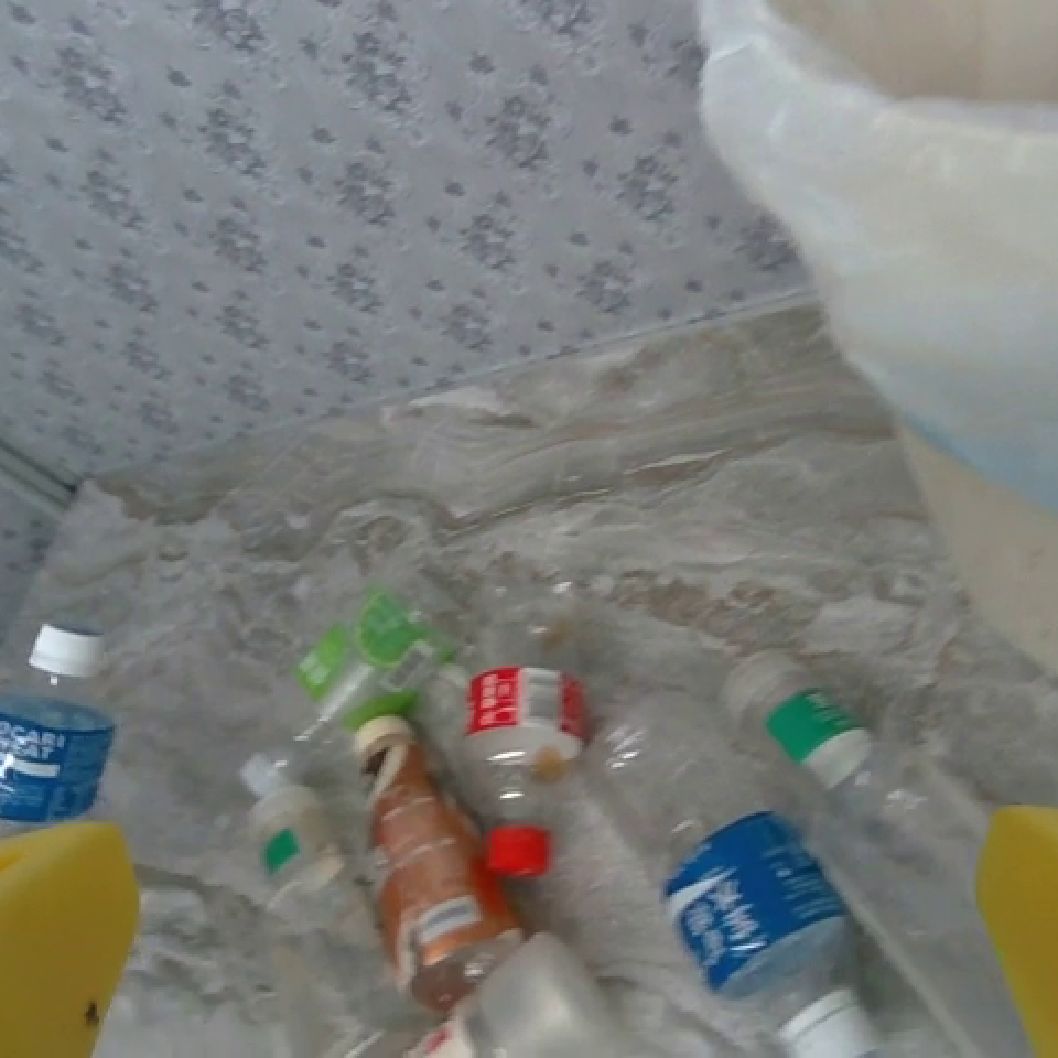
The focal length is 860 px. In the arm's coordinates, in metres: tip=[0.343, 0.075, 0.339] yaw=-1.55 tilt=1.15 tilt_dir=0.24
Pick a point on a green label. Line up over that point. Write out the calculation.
Green label: pixel (805, 717)
Going straight down, the gripper lands: below the image
Gap right in the image ≈ -0.010 m
Gap up in the image ≈ 0.134 m
Image right, in the arm's axes = (cos(yaw), sin(yaw)) = (cos(-1.55), sin(-1.55)) = (0.021, -1.000)
Image up, in the arm's axes = (-sin(yaw), cos(yaw)) = (1.000, 0.021)
Move = gap right * image right + gap up * image up = -0.010 * (0.021, -1.000) + 0.134 * (1.000, 0.021) = (0.134, 0.013) m
Target = tip + move = (0.343, 0.075) + (0.134, 0.013) = (0.477, 0.088) m
Length of the move = sqrt(0.134^2 + 0.013^2) = 0.135 m
Lined up already (within 0.02 m)? 0.135 >= 0.02, so no
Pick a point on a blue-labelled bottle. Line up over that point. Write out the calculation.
Blue-labelled bottle: pixel (38, 743)
Going straight down, the gripper lands: below the image
Gap right in the image ≈ -0.341 m
Gap up in the image ≈ 0.142 m
Image right, in the arm's axes = (cos(yaw), sin(yaw)) = (cos(-1.55), sin(-1.55)) = (0.021, -1.000)
Image up, in the arm's axes = (-sin(yaw), cos(yaw)) = (1.000, 0.021)
Move = gap right * image right + gap up * image up = -0.341 * (0.021, -1.000) + 0.142 * (1.000, 0.021) = (0.135, 0.344) m
Target = tip + move = (0.343, 0.075) + (0.135, 0.344) = (0.478, 0.419) m
Length of the move = sqrt(0.135^2 + 0.344^2) = 0.370 m
Lined up already (within 0.02 m)? 0.370 >= 0.02, so no
